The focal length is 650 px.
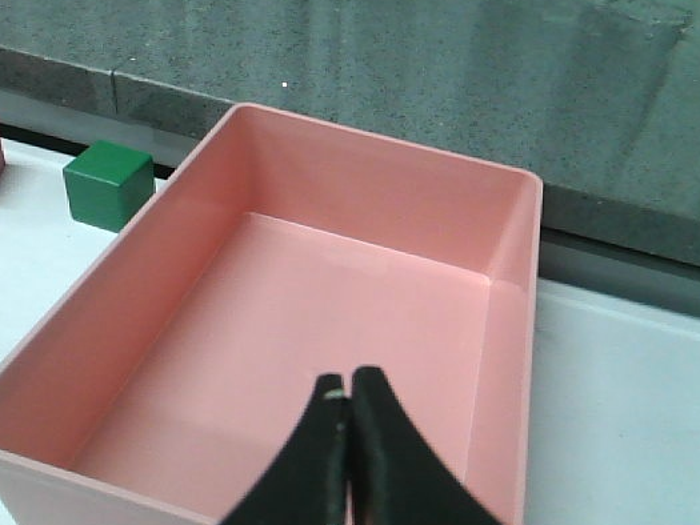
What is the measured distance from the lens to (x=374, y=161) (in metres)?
0.499

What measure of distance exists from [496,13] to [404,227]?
365 millimetres

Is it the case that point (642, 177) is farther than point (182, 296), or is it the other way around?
point (642, 177)

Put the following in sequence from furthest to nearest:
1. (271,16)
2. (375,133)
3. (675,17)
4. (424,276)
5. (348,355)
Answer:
(675,17) > (271,16) > (424,276) > (375,133) > (348,355)

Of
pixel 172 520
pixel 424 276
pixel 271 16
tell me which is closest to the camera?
pixel 172 520

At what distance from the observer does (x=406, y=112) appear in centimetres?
54.8

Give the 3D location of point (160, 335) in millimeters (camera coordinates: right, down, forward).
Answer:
(-128, 49, 445)

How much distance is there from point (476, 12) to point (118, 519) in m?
0.660

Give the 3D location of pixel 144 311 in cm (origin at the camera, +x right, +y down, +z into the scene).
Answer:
(-13.0, 3.1, 41.8)

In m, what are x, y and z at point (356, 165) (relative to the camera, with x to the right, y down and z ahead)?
(0.005, -0.075, 0.506)

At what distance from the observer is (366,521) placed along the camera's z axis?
0.089 metres

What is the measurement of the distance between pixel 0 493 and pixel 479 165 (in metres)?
0.356

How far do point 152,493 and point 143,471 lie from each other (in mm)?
15

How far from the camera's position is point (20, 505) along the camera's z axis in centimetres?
30.2

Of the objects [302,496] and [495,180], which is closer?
[302,496]

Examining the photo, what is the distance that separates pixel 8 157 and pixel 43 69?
94mm

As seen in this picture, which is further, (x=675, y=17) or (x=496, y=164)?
(x=675, y=17)

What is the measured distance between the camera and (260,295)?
48.7 cm

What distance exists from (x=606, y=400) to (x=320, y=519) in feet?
1.439

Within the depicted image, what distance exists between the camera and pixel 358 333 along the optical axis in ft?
1.548

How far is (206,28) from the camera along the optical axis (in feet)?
2.017

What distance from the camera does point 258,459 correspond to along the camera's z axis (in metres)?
0.387

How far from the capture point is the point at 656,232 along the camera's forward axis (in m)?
0.495
